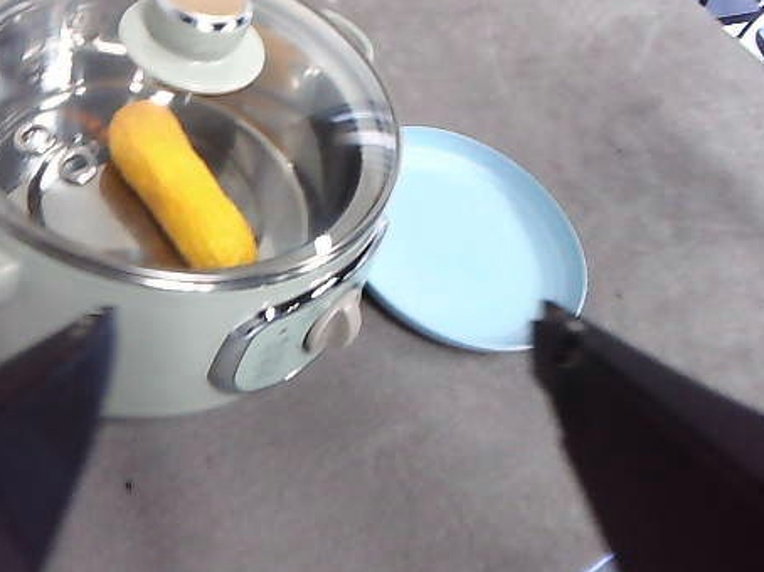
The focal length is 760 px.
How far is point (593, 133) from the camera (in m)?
0.722
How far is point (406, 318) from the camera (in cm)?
49.3
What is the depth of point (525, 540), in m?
0.428
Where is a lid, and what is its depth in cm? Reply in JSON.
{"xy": [155, 106], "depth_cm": 45.1}
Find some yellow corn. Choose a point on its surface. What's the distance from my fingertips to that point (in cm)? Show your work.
Where the fingertips would meet: at (327, 328), depth ≈ 13.3 cm
Yellow corn: at (182, 185), depth ≈ 41.3 cm
Ahead = object depth - fingertip depth = 41.3 - 13.3 = 28.0 cm
Right of the fingertips ≈ -7.8 cm
Down from the fingertips ≈ -2.1 cm
Total distance = sqrt(ahead^2 + right^2 + down^2) = sqrt(28.0^2 + (-7.8)^2 + (-2.1)^2) = 29.1 cm
